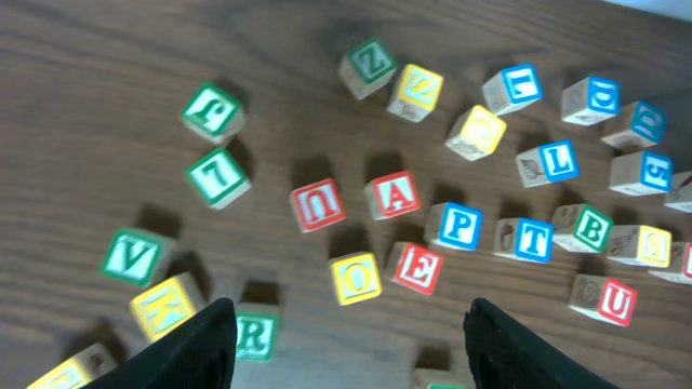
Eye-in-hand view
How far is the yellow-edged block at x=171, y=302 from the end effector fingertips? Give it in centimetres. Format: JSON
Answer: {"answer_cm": 17.1}
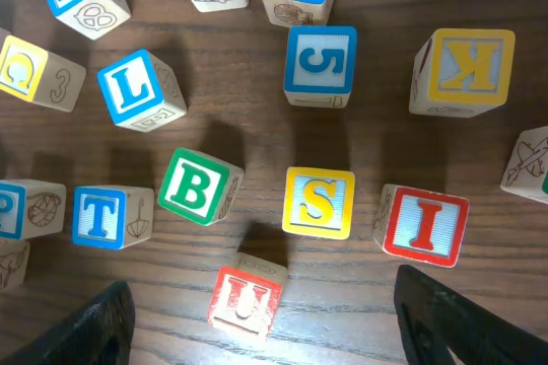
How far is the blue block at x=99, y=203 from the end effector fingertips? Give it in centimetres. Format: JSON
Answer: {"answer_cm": 11.0}
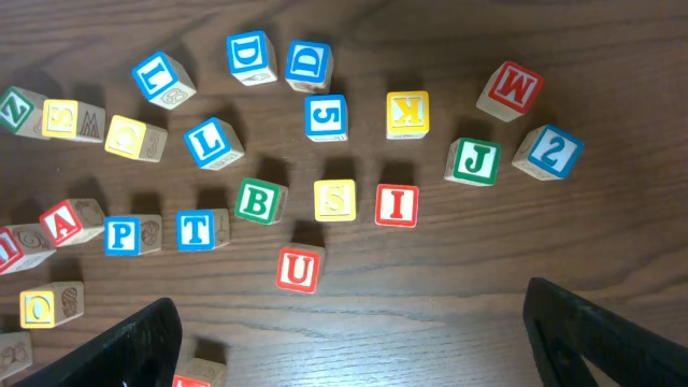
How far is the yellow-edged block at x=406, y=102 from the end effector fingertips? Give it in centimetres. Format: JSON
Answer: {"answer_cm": 19.4}
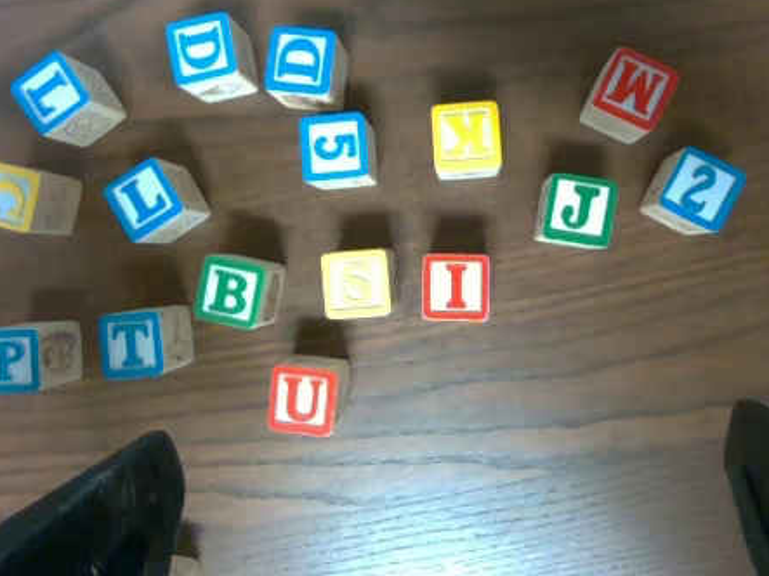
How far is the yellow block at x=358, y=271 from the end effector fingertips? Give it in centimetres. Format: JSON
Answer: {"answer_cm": 16.9}
